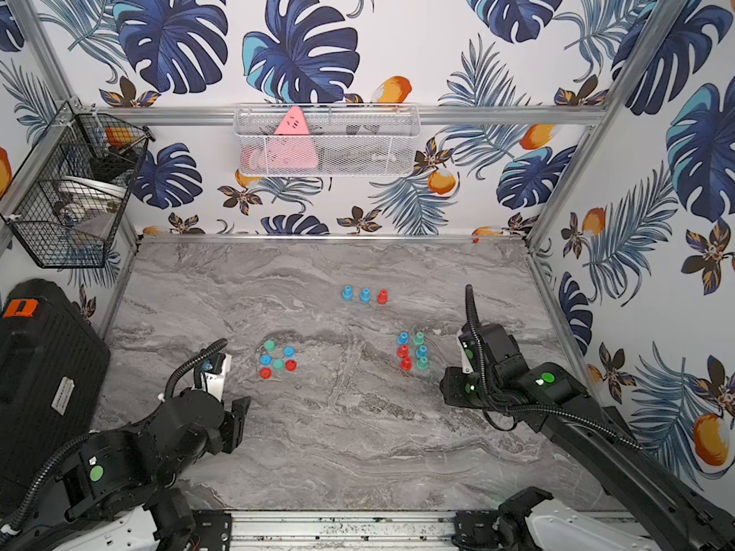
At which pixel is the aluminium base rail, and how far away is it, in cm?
(261, 537), 77.2 cm
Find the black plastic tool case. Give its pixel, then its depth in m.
(44, 370), 0.742 m
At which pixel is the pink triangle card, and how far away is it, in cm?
(292, 145), 93.0 cm
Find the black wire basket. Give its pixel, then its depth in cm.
(67, 206), 84.4 cm
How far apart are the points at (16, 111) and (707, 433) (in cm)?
135.5
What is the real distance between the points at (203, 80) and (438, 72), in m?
0.51
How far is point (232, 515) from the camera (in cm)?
79.4
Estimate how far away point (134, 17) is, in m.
0.81
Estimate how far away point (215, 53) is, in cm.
86.0
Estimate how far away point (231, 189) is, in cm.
116.0
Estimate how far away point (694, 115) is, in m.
0.75
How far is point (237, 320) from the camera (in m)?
1.06
